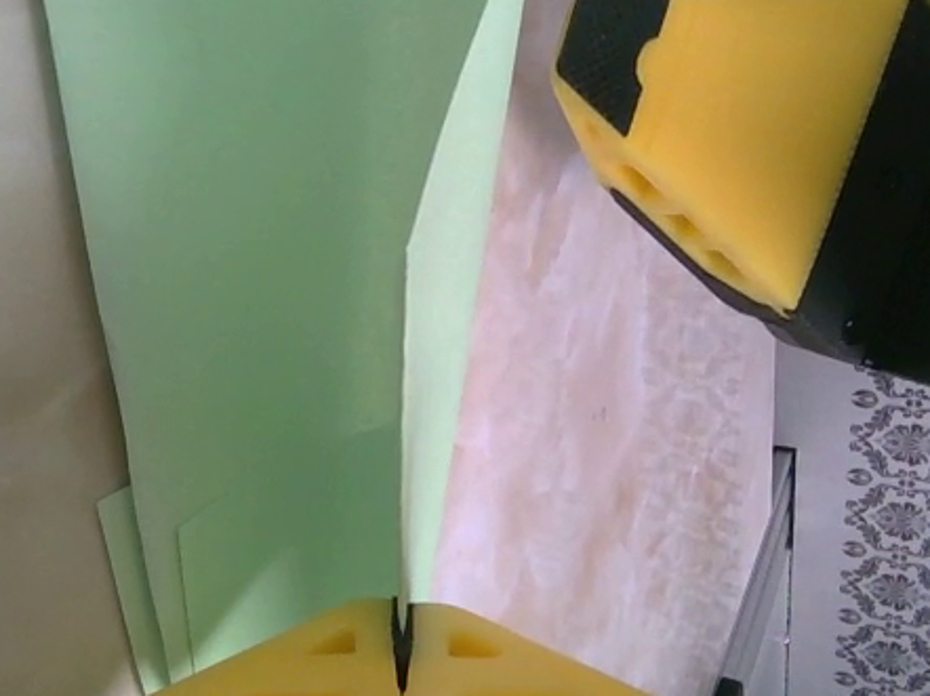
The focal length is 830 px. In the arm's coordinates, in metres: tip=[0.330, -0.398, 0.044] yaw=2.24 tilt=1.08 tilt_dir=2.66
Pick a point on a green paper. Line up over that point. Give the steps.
Green paper: at (112, 507)
Going straight down, the gripper lands at: (293, 617)
Gap right in the image ≈ -0.018 m
Gap up in the image ≈ 0.016 m
Image right, in the arm's axes = (cos(yaw), sin(yaw)) = (cos(2.24), sin(2.24)) = (-0.620, 0.784)
Image up, in the arm's axes = (-sin(yaw), cos(yaw)) = (-0.784, -0.620)
Move = gap right * image right + gap up * image up = -0.018 * (-0.620, 0.784) + 0.016 * (-0.784, -0.620) = (-0.001, -0.024) m
New position = tip + move = (0.330, -0.398) + (-0.001, -0.024) = (0.329, -0.422) m
Distance to move = sqrt((-0.001)^2 + (-0.024)^2) = 0.024 m
Lined up before moving (within 0.02 m)? 0.024 >= 0.02, so no
